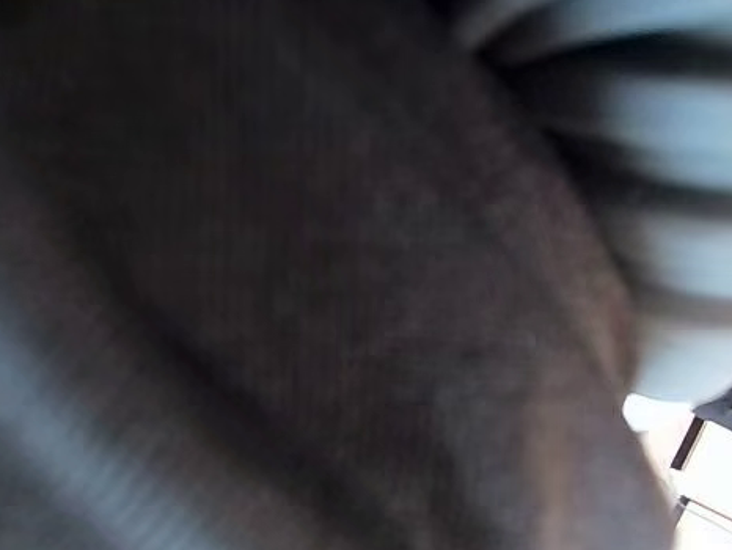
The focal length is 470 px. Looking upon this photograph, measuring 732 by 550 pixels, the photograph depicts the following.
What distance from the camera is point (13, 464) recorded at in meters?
0.068

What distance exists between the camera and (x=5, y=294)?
0.210 feet

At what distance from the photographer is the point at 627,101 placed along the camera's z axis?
6.1 cm

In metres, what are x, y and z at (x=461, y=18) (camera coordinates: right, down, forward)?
(0.013, -0.036, 0.068)

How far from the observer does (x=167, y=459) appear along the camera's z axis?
0.220 ft

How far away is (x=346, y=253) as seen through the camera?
0.248 feet

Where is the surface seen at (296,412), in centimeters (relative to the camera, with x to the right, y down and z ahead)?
(-1.1, 2.1, 7.4)

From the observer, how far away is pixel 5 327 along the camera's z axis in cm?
6.4

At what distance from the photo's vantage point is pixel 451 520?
0.065m

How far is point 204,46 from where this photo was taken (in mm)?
74

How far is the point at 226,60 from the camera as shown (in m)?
0.074

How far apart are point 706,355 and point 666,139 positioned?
0.156 ft

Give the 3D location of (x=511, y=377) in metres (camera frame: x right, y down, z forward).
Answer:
(0.025, 0.018, 0.079)

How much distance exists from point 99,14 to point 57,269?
0.038m

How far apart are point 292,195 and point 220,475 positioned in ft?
0.139

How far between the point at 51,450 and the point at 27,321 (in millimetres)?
18

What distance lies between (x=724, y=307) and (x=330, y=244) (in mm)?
67

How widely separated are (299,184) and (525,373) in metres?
0.048
